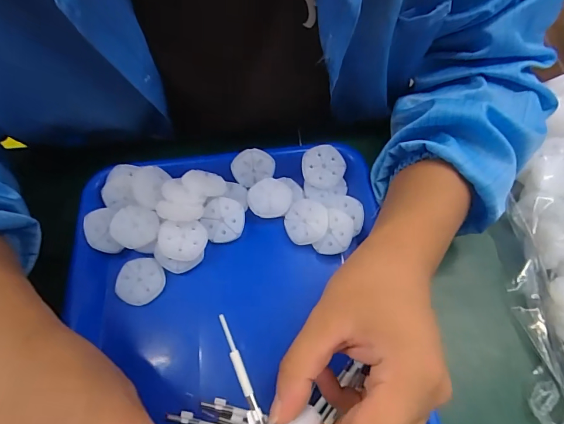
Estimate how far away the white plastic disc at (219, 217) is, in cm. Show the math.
Endpoints: (222, 196), (222, 243)
Physical size ≈ 4.0 cm
Size in pixels = 243 - 196 = 47 px
Focal length ≈ 390 px
Depth = focal length * physical size / size in pixels = 390 * 4.0 / 47 = 33.2 cm
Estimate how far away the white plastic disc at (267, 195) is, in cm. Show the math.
Endpoints: (247, 197), (292, 197)
Physical size ≈ 4.0 cm
Size in pixels = 292 - 247 = 45 px
Depth = focal length * physical size / size in pixels = 390 * 4.0 / 45 = 34.7 cm
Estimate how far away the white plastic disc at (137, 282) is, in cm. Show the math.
Endpoints: (115, 281), (165, 281)
Physical size ≈ 4.1 cm
Size in pixels = 165 - 115 = 50 px
Depth = focal length * physical size / size in pixels = 390 * 4.1 / 50 = 32.0 cm
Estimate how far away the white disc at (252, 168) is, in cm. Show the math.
Endpoints: (233, 176), (273, 158)
Physical size ≈ 3.9 cm
Size in pixels = sqrt((273 - 233)^2 + (176 - 158)^2) = 44 px
Depth = focal length * physical size / size in pixels = 390 * 3.9 / 44 = 34.6 cm
